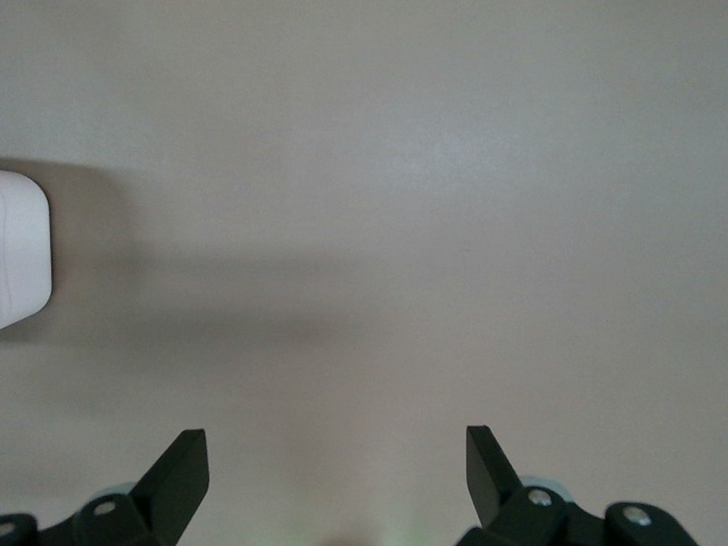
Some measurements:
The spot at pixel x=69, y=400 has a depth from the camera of 25.5 inches.
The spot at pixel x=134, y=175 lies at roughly 23.2 inches from the camera.
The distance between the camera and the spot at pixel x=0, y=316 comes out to 20.1 inches.
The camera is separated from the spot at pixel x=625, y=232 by 23.4 inches.
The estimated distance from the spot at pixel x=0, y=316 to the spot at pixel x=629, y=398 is 32.8 inches.
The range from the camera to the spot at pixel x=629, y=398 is 25.1 inches.
